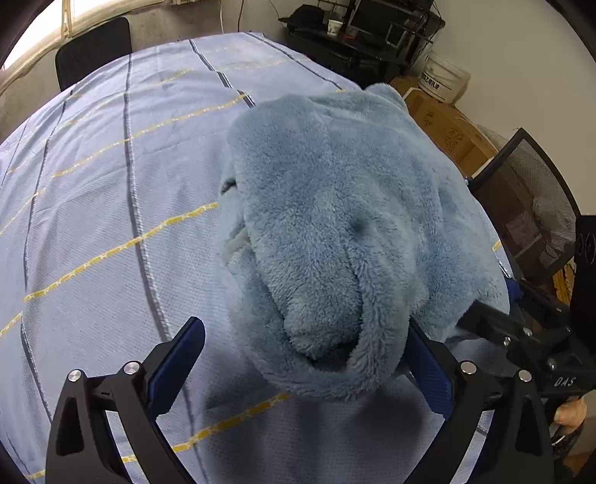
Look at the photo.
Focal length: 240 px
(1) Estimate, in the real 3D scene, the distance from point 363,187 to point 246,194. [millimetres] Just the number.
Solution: 52
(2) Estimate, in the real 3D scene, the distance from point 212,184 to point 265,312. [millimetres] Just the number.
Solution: 147
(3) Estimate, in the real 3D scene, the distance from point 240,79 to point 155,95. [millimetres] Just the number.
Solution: 136
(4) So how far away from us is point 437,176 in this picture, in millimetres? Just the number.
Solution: 127
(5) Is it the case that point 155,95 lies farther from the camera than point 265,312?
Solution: Yep.
